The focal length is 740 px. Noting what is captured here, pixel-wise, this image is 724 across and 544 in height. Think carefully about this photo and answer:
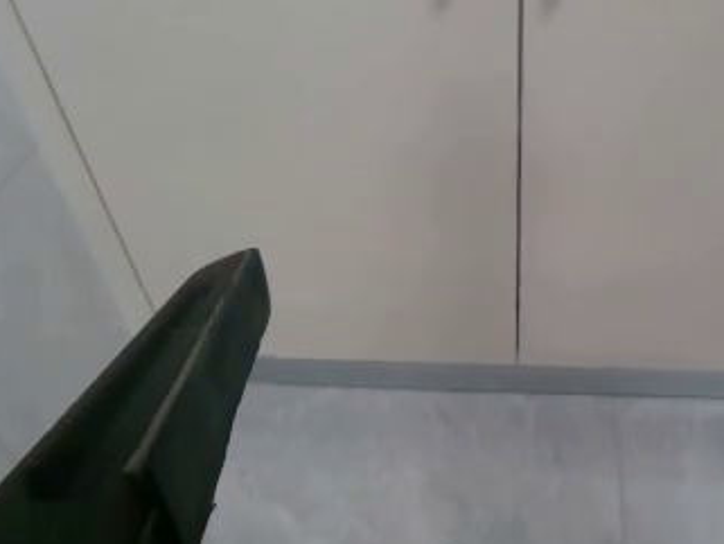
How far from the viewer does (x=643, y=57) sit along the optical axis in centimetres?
56.7

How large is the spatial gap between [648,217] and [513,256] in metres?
0.14

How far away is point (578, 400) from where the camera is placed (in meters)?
0.90

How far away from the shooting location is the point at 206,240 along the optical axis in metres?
0.77

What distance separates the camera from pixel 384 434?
2.963 feet

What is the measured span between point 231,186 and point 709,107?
1.438 ft

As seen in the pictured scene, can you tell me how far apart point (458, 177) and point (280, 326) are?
283 millimetres

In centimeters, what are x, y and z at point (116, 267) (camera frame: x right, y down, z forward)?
(-25.0, -0.2, 81.3)

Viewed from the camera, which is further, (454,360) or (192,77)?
(454,360)

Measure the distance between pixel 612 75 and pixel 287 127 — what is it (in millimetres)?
284

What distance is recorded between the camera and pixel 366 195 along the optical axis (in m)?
0.70

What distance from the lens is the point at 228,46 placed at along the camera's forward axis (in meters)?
0.63

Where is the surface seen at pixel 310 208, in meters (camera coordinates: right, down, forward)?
(-0.047, -0.059, 0.725)

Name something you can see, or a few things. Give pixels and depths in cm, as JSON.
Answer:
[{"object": "double cabinet doors", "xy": [515, 95], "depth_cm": 61.1}]

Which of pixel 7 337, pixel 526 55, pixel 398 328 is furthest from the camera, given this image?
pixel 398 328

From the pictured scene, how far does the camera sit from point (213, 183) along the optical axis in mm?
724

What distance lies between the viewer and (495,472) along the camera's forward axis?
2.744ft

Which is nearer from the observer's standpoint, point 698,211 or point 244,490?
point 698,211
